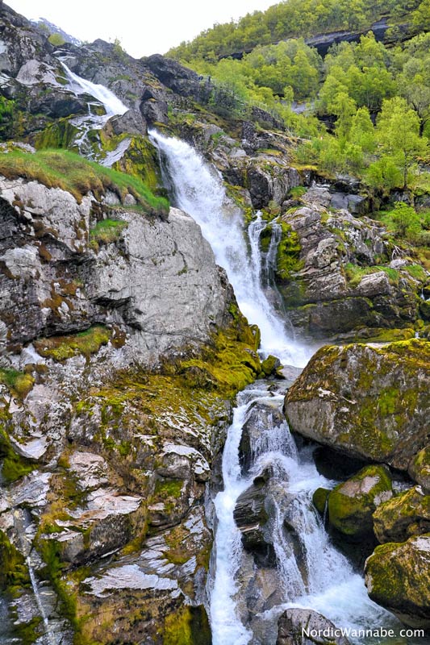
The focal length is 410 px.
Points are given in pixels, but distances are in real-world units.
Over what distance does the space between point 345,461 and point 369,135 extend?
4330 cm

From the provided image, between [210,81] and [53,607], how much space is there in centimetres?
6366

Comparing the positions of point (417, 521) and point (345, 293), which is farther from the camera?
point (345, 293)

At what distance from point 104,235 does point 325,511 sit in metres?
11.6

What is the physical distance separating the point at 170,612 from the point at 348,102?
61094mm

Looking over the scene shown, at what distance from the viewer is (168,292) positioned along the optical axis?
16.3 meters

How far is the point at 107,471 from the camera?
1016 centimetres

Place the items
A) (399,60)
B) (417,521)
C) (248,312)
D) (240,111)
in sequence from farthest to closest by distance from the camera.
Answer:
(399,60)
(240,111)
(248,312)
(417,521)

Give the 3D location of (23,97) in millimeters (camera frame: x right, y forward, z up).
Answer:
(-17170, 36625, 20177)

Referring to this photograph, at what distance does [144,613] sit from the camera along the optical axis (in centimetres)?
806

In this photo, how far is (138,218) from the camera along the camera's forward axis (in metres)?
16.5

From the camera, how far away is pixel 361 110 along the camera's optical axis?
52500mm

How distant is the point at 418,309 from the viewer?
988 inches

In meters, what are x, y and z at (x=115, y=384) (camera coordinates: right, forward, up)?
(-3.11, 12.78, -1.96)

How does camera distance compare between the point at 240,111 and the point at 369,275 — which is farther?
the point at 240,111

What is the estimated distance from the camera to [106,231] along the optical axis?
15102 mm

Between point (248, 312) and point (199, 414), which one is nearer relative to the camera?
point (199, 414)

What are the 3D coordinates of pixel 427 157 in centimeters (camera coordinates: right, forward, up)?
(2388, 4572, 1849)

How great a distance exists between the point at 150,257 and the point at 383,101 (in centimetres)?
5604

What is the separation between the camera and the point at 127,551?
29.3ft

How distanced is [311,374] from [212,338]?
19.4 feet

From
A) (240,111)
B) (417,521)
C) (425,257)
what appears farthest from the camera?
(240,111)

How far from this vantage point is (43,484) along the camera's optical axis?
910 cm
